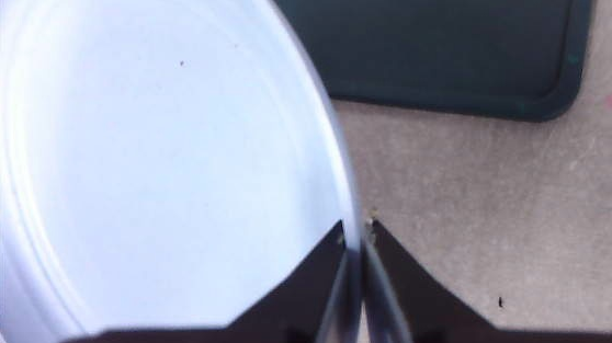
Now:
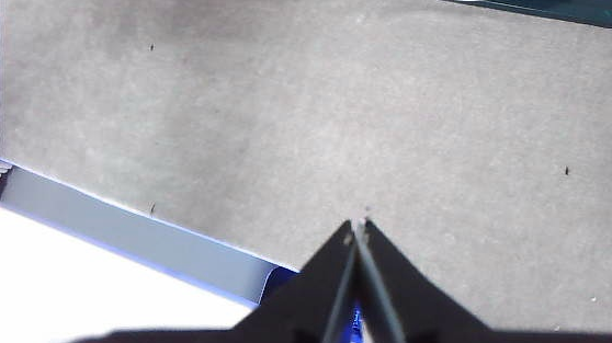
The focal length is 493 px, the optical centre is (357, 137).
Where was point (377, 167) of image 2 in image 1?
hidden
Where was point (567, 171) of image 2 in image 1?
[501, 302]
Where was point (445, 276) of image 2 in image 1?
out of view
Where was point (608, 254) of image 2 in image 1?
out of view
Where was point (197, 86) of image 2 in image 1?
hidden
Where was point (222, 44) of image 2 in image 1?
hidden
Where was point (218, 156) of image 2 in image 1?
hidden
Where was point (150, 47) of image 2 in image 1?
hidden
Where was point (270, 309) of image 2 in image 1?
on the gripper
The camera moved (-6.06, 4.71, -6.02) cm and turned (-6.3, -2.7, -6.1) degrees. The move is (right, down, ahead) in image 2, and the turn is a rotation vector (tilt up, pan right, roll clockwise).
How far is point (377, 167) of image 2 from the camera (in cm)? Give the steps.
Same point in image 1: hidden, so can't triangulate
Depth by eye ≈ 38.8 cm
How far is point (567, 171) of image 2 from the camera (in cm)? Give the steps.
Same point in image 1: (501, 302)
Lens distortion: small
Without the rotation = (501, 302) rotated by (6.3, 2.7, 6.1) degrees = (506, 261)
Disparity in y = 261 − 171 = 90 px
Pixels from centre = 261 − 137 = 124 px
Depth = (focal length × move down − pixels from centre × move ahead) / disparity = (493 × 4.71 − 124 × (-6.02)) / 90 = (2322.03 − (-746.48)) / 90 = 3068.51 / 90 = 34.1 cm
